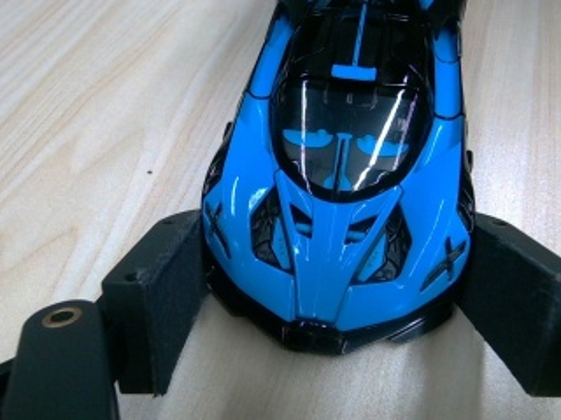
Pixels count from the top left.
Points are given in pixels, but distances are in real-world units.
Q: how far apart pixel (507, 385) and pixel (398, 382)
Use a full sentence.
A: The distance separating pixel (507, 385) and pixel (398, 382) is roughly 1.0 inches.
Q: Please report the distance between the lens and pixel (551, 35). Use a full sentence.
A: The estimated depth of pixel (551, 35) from the camera is 5.8 inches.
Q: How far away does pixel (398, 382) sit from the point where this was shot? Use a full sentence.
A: In camera coordinates, pixel (398, 382) has a depth of 3.6 inches.
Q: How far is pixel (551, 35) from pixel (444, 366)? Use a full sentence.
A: Pixel (551, 35) and pixel (444, 366) sit about 5.5 inches from each other.
